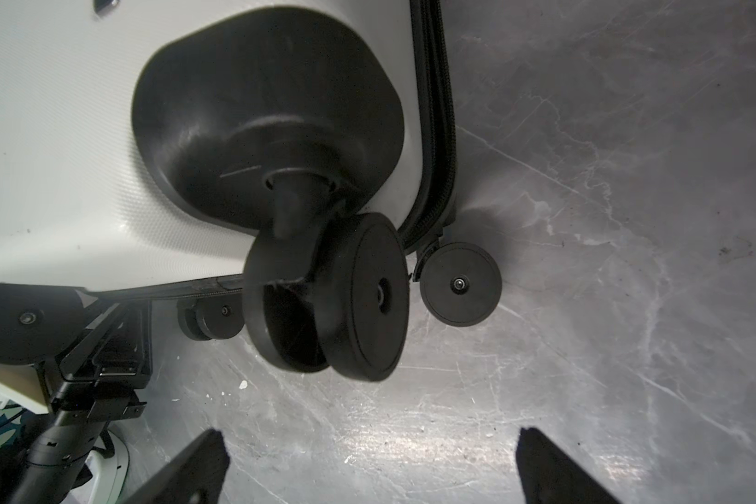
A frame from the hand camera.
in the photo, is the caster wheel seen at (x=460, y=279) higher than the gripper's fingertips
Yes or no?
yes
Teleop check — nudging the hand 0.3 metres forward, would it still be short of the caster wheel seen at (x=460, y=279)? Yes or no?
no
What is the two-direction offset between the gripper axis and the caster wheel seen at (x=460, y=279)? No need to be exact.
right: 7 centimetres; down: 2 centimetres
